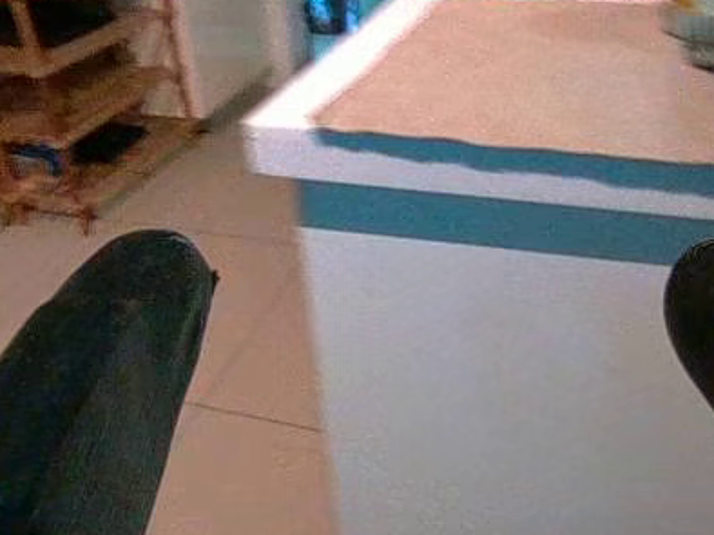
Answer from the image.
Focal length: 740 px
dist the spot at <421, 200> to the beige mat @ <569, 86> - 12.5 centimeters
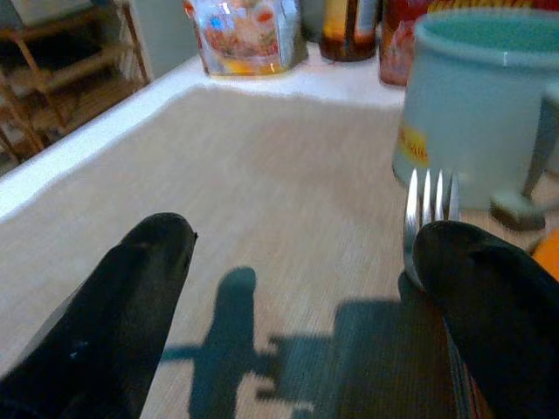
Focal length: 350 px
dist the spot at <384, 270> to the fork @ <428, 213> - 3.4 centimeters
